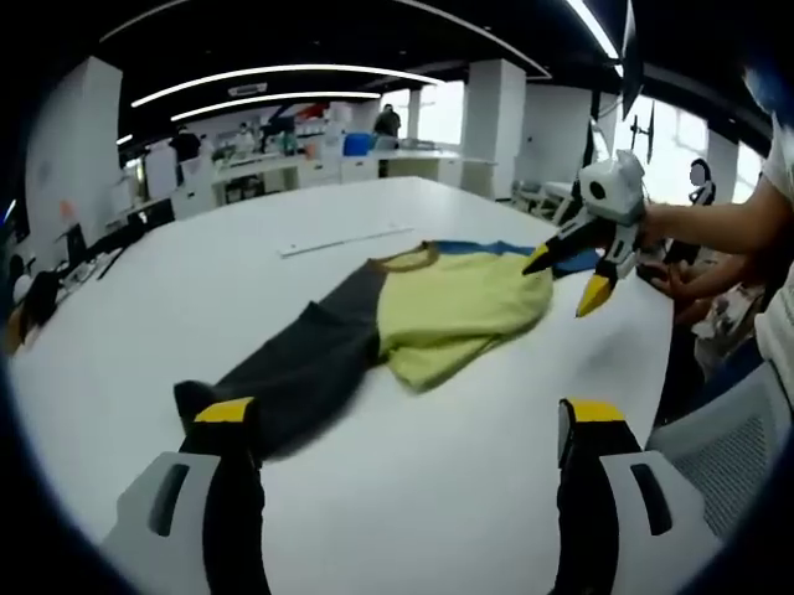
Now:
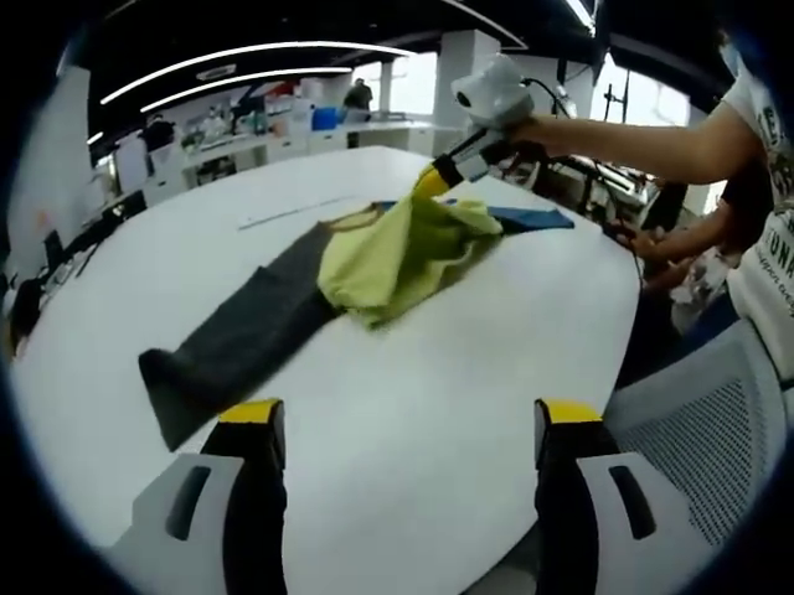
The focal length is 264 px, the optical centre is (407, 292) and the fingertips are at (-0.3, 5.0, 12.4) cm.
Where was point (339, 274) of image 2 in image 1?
[398, 319]
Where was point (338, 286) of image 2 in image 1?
[397, 332]
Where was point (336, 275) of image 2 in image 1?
[395, 320]
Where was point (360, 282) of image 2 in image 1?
[420, 328]
